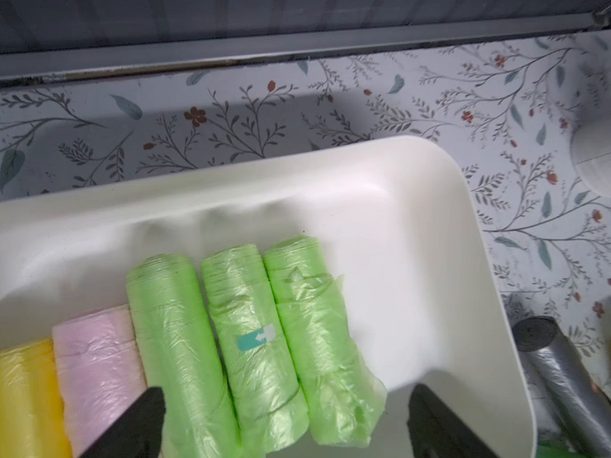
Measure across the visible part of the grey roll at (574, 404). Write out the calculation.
Actual span: about 4.0 cm
Edges: (561, 414), (597, 388)
Apparent span = sqrt((597 - 561)^2 + (414 - 388)^2) = 44 px
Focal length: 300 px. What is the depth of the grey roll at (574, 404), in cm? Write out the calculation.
Depth = focal length * actual span / apparent span = 300 * 4.0 / 44 = 27.3 cm
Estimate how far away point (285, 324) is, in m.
0.220
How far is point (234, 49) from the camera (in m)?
0.305
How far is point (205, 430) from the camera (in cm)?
19.3
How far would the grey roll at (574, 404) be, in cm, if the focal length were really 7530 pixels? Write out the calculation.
Depth = focal length * actual span / apparent span = 7530 * 4.0 / 44 = 684.5 cm
